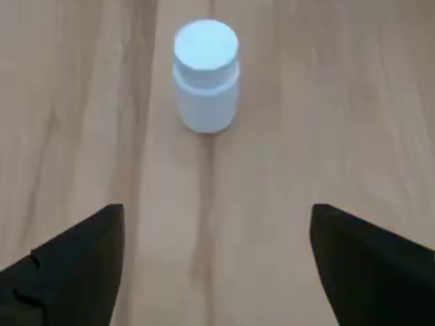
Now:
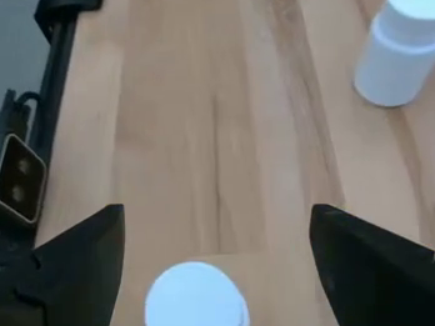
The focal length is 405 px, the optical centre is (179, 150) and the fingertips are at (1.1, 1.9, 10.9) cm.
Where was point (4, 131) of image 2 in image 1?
out of view
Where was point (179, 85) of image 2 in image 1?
[25, 94]
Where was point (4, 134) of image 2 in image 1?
out of view
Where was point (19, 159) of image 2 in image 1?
out of view
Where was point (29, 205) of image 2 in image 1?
out of view
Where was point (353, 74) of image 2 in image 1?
[177, 100]
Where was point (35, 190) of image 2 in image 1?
out of view
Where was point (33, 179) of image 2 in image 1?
out of view
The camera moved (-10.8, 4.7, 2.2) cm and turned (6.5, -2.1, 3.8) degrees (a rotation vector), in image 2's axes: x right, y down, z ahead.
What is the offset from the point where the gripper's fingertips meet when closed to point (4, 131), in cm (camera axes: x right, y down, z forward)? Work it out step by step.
Same point in image 1: out of view, so can't triangulate
Estimated depth ≈ 22.6 cm
Right of the camera = (x - centre x) × depth / focal length = (4 - 179) × 22.6 / 405 = -9.8 cm
Down from the camera = (y - centre y) × depth / focal length = (131 - 150) × 22.6 / 405 = -1.1 cm
Offset = (right, down, depth) - fingertips = (-9.8, -1.1, 22.6) - (1.1, 1.9, 10.9) = (-10.9, -3.0, 11.7) cm
Would the fingertips close on that exact spot? no
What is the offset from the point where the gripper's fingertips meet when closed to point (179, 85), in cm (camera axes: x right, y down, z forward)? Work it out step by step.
Same point in image 1: (25, 94)
Lens distortion: small
Without the rotation = (25, 94) rotated by (-6.5, 2.1, -3.8) degrees = (41, 150)
Parallax in x = 41 - 179 = -138 px
Pixels from centre = 41 - 179 = -138 px
Depth = (focal length × move right - pixels from centre × move ahead) / parallax = (405 × (-10.8) - (-138) × 2.2) / (-138) = (-4374 - (-303.6)) / (-138) = -4070.4 / (-138) = 29.5 cm
Right of the camera = (x - centre x) × depth / focal length = (179 - 179) × 29.5 / 405 = 0.0 cm
Down from the camera = (y - centre y) × depth / focal length = (85 - 150) × 29.5 / 405 = -4.7 cm
Offset = (right, down, depth) - fingertips = (0.0, -4.7, 29.5) - (1.1, 1.9, 10.9) = (-1.1, -6.6, 18.6) cm
Would the fingertips close on that exact spot? no
